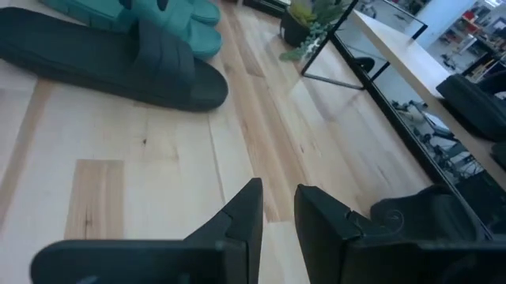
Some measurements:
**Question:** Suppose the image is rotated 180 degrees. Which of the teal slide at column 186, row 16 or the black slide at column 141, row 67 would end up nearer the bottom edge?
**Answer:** the teal slide

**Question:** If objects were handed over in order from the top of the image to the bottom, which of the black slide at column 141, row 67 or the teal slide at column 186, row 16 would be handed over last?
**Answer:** the black slide

